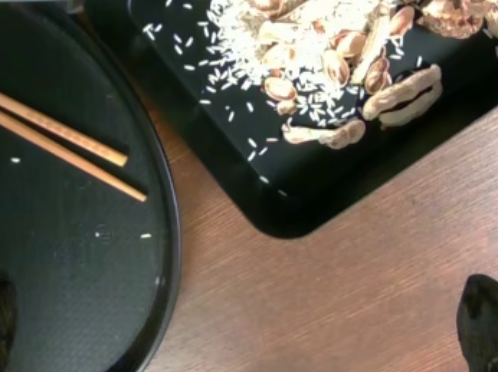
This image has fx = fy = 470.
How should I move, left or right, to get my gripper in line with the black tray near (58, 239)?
My answer: left.

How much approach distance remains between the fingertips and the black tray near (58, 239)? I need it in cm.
Something like 19.6 cm.

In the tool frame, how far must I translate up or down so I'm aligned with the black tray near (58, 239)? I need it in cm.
It's 14.1 cm down.

